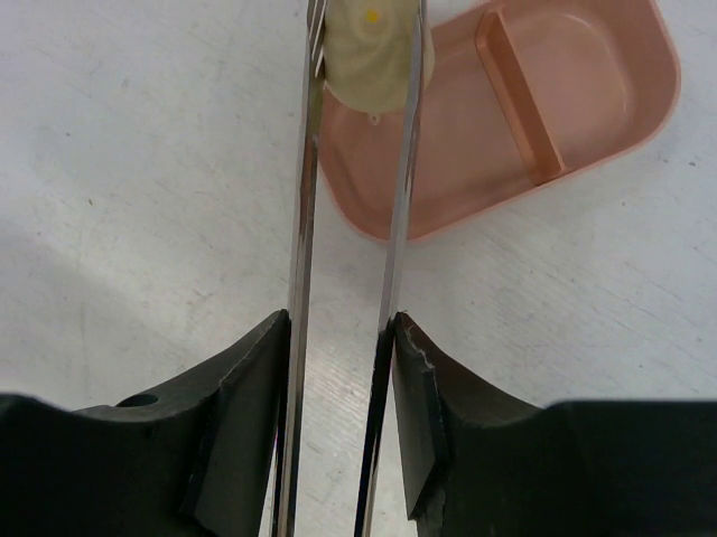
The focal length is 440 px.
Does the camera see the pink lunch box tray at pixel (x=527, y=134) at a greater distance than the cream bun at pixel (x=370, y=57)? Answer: Yes.
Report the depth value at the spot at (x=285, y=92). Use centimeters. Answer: 27.6 cm.
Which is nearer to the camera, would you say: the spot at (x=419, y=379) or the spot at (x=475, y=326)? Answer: The spot at (x=419, y=379).
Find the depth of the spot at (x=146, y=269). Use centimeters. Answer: 29.0 cm.
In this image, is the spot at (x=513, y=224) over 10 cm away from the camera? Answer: Yes.
